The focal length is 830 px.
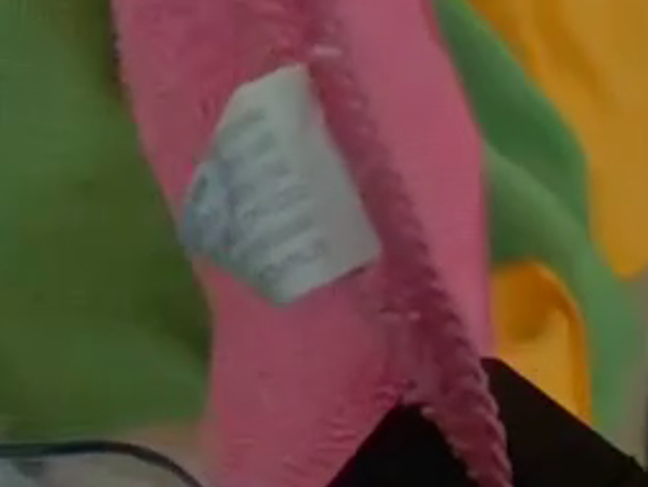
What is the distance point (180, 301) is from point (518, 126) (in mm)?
162

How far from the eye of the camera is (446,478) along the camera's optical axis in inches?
2.80

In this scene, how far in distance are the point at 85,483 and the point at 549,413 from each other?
0.210m

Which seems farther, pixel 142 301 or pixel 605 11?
pixel 605 11

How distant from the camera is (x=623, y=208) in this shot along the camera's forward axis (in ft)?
1.319

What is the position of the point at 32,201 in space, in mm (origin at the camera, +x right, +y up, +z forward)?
(-78, 11, 231)

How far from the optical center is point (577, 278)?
323 millimetres

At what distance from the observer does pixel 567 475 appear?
0.230ft

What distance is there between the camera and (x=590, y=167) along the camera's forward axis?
1.281 ft

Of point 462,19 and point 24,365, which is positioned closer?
point 24,365

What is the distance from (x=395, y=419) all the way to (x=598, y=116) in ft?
1.138

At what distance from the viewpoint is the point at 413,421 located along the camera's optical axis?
0.275 feet

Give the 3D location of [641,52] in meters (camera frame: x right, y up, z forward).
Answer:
(0.166, 0.099, 0.419)

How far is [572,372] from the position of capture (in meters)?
0.308

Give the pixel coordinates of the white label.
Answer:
(277,180)

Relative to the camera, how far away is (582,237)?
1.077 ft

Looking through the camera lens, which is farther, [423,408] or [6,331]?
[6,331]

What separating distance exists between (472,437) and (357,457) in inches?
0.52
